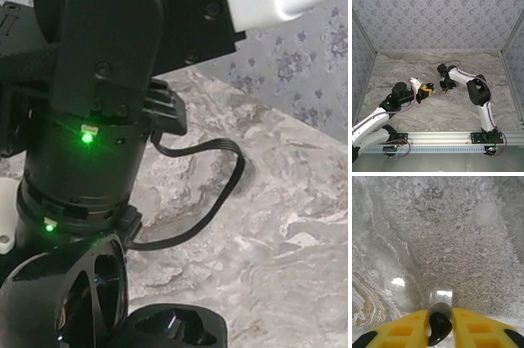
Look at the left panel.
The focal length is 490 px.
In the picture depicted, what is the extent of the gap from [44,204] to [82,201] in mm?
21

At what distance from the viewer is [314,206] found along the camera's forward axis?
55.0 centimetres

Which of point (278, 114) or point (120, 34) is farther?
point (278, 114)

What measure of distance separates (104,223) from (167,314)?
160 millimetres

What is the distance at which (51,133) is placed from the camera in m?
0.21

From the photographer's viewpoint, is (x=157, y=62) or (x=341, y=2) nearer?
(x=157, y=62)

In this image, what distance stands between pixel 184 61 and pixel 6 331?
0.14 metres

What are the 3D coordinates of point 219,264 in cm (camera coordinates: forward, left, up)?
(44.5, -4.1, -8.3)

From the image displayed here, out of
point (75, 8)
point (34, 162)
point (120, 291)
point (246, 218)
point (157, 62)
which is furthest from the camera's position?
point (246, 218)

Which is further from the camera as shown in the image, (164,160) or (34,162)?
(164,160)

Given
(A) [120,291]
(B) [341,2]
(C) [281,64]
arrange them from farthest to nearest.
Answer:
1. (C) [281,64]
2. (B) [341,2]
3. (A) [120,291]

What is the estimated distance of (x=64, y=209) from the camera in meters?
0.24

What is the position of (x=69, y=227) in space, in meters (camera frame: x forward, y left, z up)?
(0.240, 0.052, -0.027)

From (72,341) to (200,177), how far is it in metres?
0.48

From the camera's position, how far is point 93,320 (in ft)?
0.25

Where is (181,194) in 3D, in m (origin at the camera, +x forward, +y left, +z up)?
(0.512, -0.008, -0.022)

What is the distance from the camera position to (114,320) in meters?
0.09

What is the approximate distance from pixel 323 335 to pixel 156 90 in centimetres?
28.5

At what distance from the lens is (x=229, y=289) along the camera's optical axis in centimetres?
42.4

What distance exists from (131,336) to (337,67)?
71.0 cm

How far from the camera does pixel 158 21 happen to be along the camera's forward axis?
0.543ft

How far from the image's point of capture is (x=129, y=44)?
17.0 centimetres

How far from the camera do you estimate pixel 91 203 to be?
0.766ft
